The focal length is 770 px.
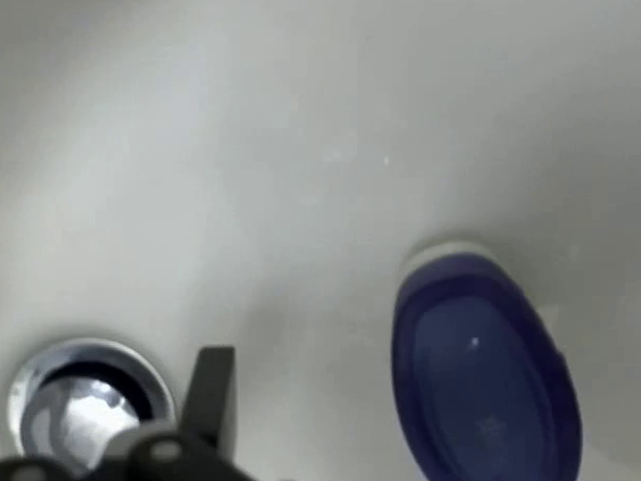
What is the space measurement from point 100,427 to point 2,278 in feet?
0.166

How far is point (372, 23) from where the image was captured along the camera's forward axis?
7.27 inches

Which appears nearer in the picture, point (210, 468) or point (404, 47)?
point (210, 468)

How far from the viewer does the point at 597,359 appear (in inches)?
8.00

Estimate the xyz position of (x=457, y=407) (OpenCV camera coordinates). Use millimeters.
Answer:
(28, 34, 155)

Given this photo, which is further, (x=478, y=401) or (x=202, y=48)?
(x=202, y=48)

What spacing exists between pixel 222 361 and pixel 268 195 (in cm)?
6.6

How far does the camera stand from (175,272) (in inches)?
8.21

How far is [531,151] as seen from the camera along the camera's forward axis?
0.190 metres

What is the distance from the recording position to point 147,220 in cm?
20.5

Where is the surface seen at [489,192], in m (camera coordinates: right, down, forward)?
(0.042, -0.012, 0.195)

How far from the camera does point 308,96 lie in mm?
192

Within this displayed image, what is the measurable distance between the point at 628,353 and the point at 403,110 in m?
0.086

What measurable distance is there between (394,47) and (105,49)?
0.229 feet

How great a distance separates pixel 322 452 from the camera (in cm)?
21.9

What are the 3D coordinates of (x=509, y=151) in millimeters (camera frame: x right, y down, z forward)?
(46, -22, 191)

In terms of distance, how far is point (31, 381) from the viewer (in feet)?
0.716

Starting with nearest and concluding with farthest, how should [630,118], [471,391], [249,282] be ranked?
[471,391], [630,118], [249,282]

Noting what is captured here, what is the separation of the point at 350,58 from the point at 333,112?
0.014m

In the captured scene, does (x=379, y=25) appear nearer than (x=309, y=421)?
Yes

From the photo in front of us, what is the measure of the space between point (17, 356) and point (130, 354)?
0.033 meters

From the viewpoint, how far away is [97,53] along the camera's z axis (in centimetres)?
18.9

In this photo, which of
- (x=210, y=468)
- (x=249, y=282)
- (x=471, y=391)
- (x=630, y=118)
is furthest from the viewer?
(x=249, y=282)
